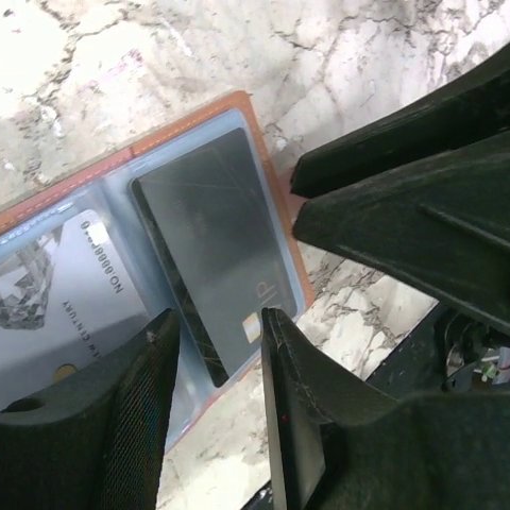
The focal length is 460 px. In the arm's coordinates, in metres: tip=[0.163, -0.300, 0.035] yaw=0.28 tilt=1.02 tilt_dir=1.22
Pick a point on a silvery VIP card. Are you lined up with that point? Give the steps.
Silvery VIP card: at (17, 328)
Spot straight below the gripper: (185, 309)
Error right in the image: about -0.056 m
Error up in the image: about 0.004 m
Image right, in the arm's axes = (cos(yaw), sin(yaw)) = (cos(0.28), sin(0.28)) = (0.961, 0.276)
Image up, in the arm's axes = (-sin(yaw), cos(yaw)) = (-0.276, 0.961)
Move = error right * image right + error up * image up = -0.056 * (0.961, 0.276) + 0.004 * (-0.276, 0.961) = (-0.055, -0.012) m
Target = tip + move = (0.163, -0.300) + (-0.055, -0.012) = (0.108, -0.312) m
Length of the move = sqrt((-0.055)^2 + (-0.012)^2) = 0.056 m
Lined up (within 0.02 m)? 0.056 >= 0.02, so no
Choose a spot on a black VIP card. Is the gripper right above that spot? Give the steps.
Black VIP card: at (199, 196)
Spot straight below the gripper: (185, 309)
Error right in the image: about 0.005 m
Error up in the image: about 0.040 m
Image right, in the arm's axes = (cos(yaw), sin(yaw)) = (cos(0.28), sin(0.28)) = (0.961, 0.276)
Image up, in the arm's axes = (-sin(yaw), cos(yaw)) = (-0.276, 0.961)
Move = error right * image right + error up * image up = 0.005 * (0.961, 0.276) + 0.040 * (-0.276, 0.961) = (-0.006, 0.040) m
Target = tip + move = (0.163, -0.300) + (-0.006, 0.040) = (0.157, -0.260) m
Length of the move = sqrt((-0.006)^2 + 0.040^2) = 0.040 m
Lined up (within 0.02 m)? 0.040 >= 0.02, so no
